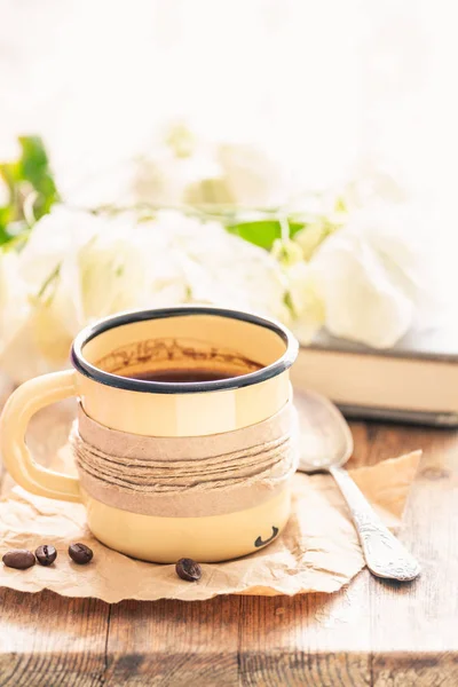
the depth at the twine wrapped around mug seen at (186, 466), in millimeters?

In camera coordinates, the twine wrapped around mug seen at (186, 466) has a depth of 472 millimeters.

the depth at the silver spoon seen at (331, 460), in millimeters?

In camera coordinates, the silver spoon seen at (331, 460) has a depth of 559 millimeters.

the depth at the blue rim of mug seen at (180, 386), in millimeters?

In camera coordinates, the blue rim of mug seen at (180, 386) has a depth of 462 millimeters.

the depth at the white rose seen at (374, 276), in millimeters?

In camera coordinates, the white rose seen at (374, 276) has a depth of 594 millimeters.

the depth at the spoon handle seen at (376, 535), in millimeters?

In camera coordinates, the spoon handle seen at (376, 535) has a depth of 504 millimeters.

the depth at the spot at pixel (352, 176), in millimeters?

In camera coordinates, the spot at pixel (352, 176) has a depth of 655 millimeters.

